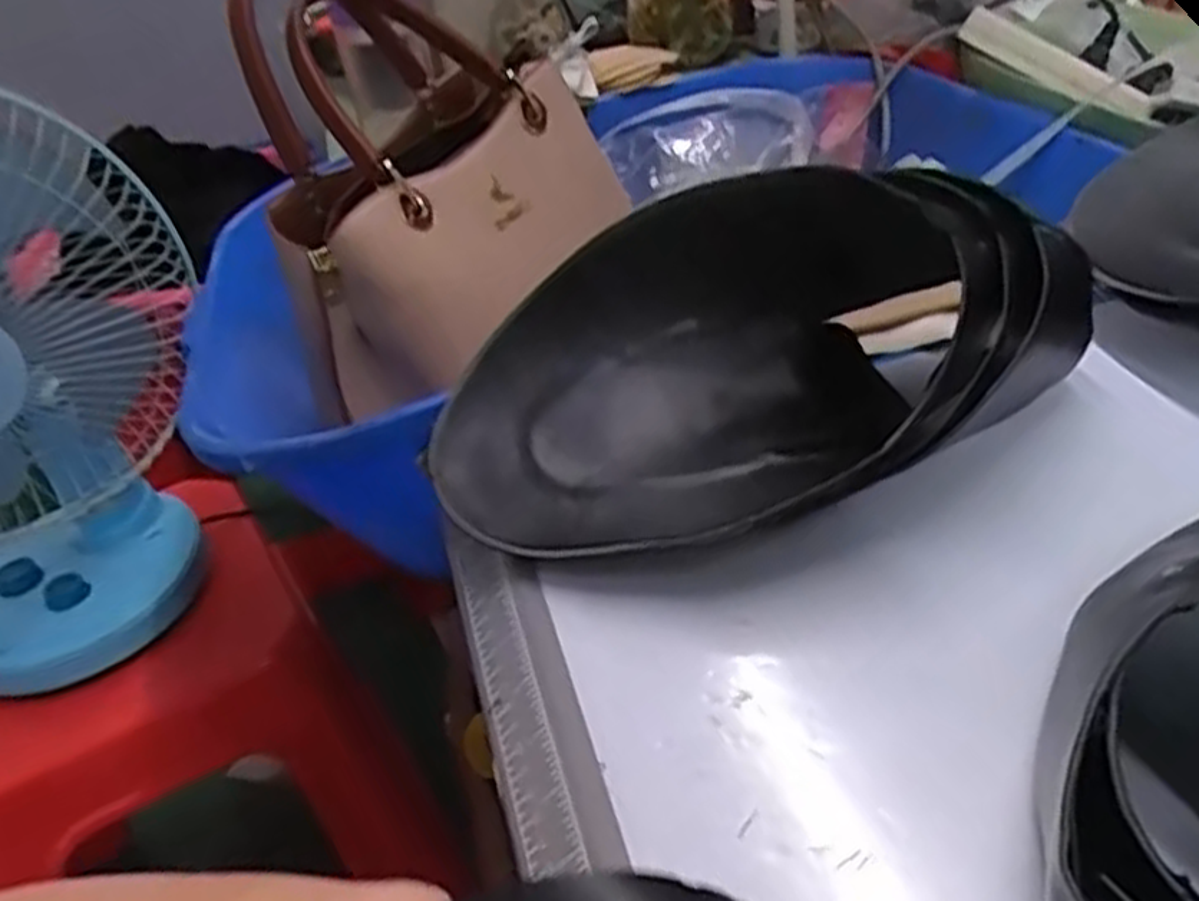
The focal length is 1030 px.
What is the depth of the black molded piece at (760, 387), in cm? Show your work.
Endpoints: (435, 493), (1074, 239)
True size ≈ 29.3 cm
Size in the image = √((1074 − 435)² + (493 − 239)²) = 688 px
Depth = focal length × true size / size in the image = 1030 × 29.3 / 688 = 43.9 cm
